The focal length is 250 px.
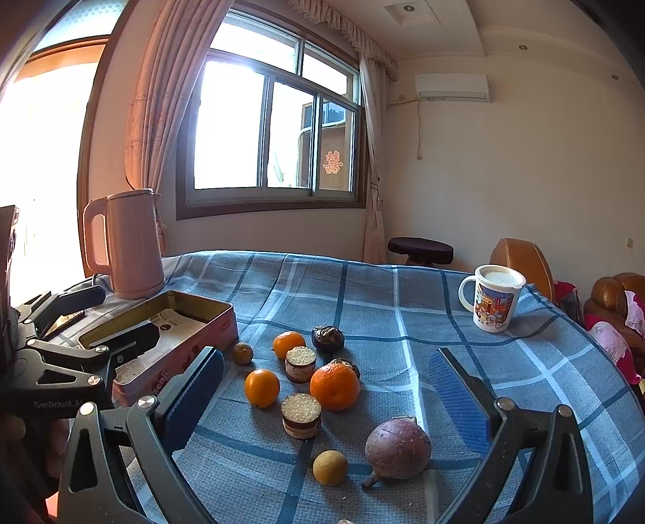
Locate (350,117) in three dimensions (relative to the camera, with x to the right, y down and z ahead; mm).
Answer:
(253, -1602, 2094)

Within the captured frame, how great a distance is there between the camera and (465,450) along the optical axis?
0.159m

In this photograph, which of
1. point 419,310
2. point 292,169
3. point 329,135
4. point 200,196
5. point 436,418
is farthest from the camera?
point 329,135

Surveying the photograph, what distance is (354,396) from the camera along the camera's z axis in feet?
0.700

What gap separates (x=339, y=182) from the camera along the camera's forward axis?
2279 mm

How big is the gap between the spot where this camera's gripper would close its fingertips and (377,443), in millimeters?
90

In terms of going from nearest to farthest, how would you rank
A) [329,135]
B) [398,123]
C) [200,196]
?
[200,196], [329,135], [398,123]

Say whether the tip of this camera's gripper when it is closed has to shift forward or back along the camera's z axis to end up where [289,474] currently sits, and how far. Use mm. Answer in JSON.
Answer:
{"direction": "forward", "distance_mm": 19}

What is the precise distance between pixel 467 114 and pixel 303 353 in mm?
2690

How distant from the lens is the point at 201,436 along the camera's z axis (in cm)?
16.8

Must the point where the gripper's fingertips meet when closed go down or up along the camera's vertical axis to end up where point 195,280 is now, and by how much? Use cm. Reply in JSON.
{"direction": "up", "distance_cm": 3.0}

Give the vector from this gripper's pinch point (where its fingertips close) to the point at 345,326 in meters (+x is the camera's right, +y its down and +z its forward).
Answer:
(0.030, 0.040, 0.251)

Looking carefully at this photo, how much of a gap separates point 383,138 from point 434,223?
1103 millimetres

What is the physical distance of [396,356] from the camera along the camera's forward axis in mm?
307

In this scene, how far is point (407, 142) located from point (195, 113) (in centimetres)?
211.6

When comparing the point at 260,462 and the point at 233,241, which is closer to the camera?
the point at 260,462

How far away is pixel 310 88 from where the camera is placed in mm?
1567

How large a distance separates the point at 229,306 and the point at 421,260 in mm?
1957

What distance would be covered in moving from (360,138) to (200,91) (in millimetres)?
1662

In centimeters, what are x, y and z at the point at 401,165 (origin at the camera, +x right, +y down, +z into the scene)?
(82.2, -120.2, 238.0)

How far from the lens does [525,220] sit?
5.605 feet

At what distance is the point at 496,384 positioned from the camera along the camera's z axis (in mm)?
237

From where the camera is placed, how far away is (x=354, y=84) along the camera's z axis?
2.019 meters

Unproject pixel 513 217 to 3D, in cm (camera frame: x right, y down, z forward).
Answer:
(176.7, -56.6, 178.1)

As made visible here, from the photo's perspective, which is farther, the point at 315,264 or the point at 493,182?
the point at 493,182

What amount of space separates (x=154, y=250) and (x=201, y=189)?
3.024 ft
